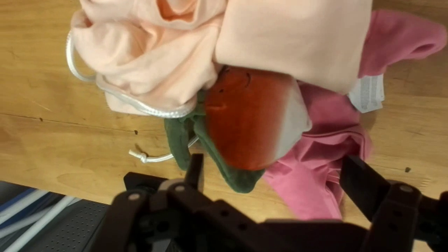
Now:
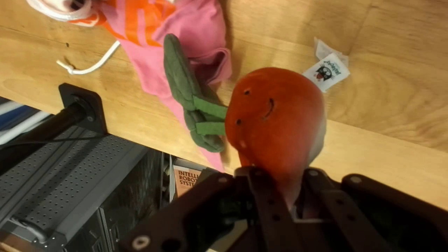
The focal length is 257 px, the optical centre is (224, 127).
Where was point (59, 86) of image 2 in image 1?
[125, 176]
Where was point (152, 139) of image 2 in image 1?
hidden
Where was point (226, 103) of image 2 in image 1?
hidden
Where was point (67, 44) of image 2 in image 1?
[135, 131]
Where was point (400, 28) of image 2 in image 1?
out of view
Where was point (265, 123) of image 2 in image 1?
moved
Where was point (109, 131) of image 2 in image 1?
hidden
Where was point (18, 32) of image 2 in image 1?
[77, 125]
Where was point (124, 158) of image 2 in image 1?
hidden
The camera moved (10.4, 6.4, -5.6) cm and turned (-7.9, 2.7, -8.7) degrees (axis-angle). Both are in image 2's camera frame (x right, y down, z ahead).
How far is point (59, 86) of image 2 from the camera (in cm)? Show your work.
Same point in image 1: (125, 176)
Lens distortion: small
Without the rotation = (125, 176) rotated by (7.9, -2.7, 8.7) degrees = (109, 124)
Shift in x = 109 − 59 = 50 px
Pixels from centre = 109 − 224 = -115 px
Depth = (focal length × move right − pixels from centre × move ahead) / shift = (257 × 10.4 − (-115) × (-5.6)) / 50 = (2672.8 − 644) / 50 = 2028.8 / 50 = 40.6 cm
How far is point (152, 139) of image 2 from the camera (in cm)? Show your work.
Same point in image 1: hidden, so can't triangulate
Estimated depth ≈ 42.7 cm
